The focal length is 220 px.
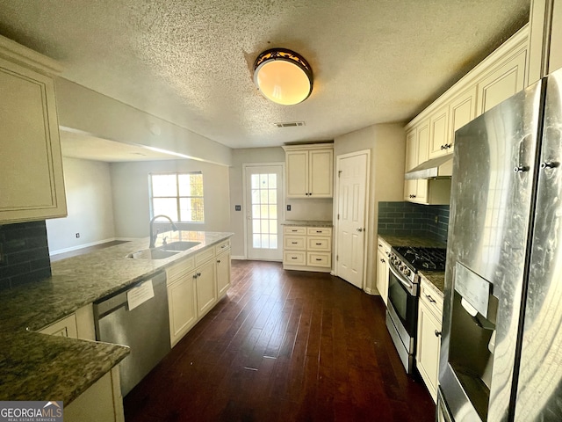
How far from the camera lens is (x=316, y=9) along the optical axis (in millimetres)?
1054

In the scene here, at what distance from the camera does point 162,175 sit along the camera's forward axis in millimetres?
5938

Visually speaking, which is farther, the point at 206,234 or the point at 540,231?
the point at 206,234

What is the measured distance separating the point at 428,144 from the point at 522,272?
2.00 meters

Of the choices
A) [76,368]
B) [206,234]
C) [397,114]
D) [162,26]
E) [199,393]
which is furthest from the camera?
[206,234]

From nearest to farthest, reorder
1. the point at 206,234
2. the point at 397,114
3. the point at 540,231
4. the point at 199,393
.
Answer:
the point at 540,231 < the point at 199,393 < the point at 397,114 < the point at 206,234

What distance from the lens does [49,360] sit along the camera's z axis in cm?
78

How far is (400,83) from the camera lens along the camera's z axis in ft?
5.91

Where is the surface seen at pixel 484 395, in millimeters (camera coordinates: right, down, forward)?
(811, 734, 866)

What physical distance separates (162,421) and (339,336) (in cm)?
159

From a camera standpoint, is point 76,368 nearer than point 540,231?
No

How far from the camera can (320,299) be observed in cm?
299

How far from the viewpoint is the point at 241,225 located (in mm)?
4805

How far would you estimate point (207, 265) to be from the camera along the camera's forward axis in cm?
255

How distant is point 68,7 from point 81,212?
6341mm

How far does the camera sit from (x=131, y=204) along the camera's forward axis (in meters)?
6.24

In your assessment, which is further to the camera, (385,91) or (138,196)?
(138,196)

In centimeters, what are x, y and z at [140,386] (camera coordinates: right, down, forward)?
(-108, 135, 168)

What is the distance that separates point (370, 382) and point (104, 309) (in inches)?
77.4

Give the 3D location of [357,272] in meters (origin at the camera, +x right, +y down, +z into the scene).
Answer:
(1.17, 0.93, 3.30)

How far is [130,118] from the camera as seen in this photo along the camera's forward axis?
7.20 feet

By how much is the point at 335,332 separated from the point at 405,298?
2.77ft

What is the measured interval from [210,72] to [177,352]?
2408mm
